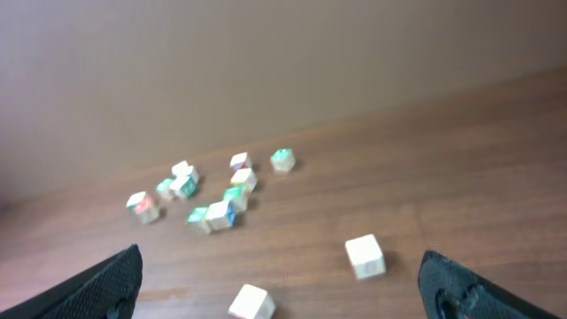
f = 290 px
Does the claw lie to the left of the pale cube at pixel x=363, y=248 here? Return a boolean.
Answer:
True
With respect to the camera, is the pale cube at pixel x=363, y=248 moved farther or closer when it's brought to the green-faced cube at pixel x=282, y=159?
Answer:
farther
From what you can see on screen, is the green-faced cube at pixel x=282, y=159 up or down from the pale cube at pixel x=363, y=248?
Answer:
up
